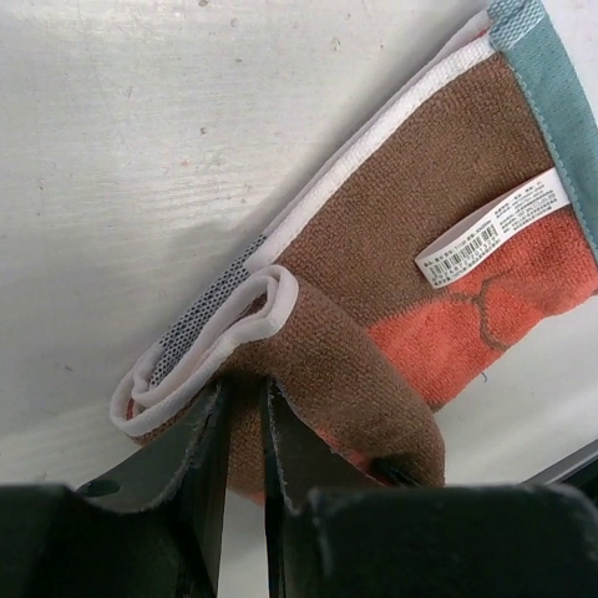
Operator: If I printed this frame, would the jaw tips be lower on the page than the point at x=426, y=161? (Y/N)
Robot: Y
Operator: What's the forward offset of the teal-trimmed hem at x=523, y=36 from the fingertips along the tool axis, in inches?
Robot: about 3.2 in
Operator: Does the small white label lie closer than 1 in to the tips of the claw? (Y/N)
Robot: N
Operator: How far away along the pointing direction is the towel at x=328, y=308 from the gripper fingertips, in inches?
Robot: about 0.5 in
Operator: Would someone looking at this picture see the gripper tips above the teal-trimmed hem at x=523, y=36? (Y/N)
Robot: N
